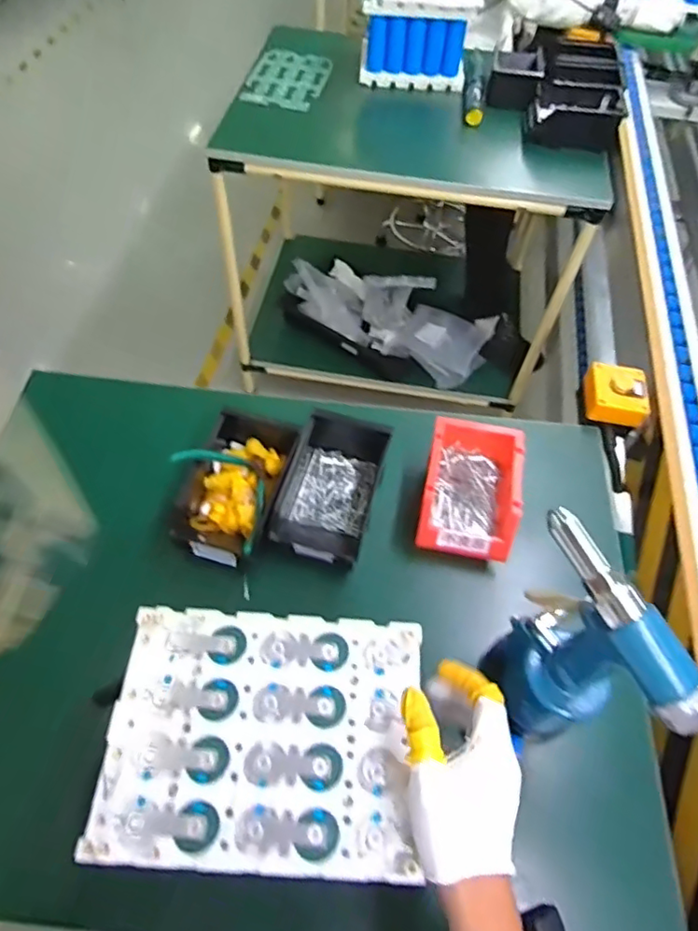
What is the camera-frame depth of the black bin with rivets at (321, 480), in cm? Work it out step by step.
Edge pixels: (347, 415), (307, 557)
Physical span across the view: about 17.8 cm
Span in pixels = sqrt((347 - 307)^2 + (557 - 415)^2) = 148 px
Focal length: about 580 px
Distance from the camera = focal length * physical span / span in pixels = 580 * 17.8 / 148 = 69.8 cm
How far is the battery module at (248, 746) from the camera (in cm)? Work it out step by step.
Edge pixels: (73, 856), (414, 856)
Physical span across the view: about 26.4 cm
Span in pixels = 414 - 73 = 341 px
Distance from the camera = focal length * physical span / span in pixels = 580 * 26.4 / 341 = 44.9 cm
